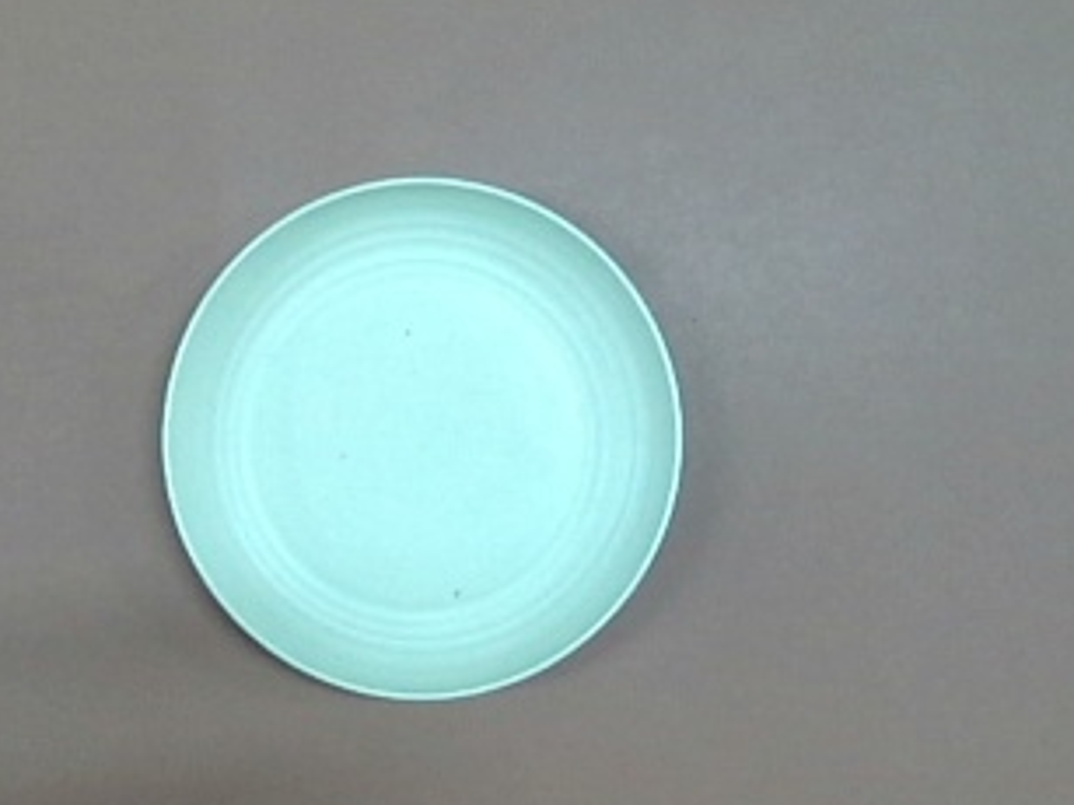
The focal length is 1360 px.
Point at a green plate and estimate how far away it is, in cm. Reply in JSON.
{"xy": [425, 428], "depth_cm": 60.9}
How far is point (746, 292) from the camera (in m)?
0.60
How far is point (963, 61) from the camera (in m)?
0.59
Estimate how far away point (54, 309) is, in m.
0.61
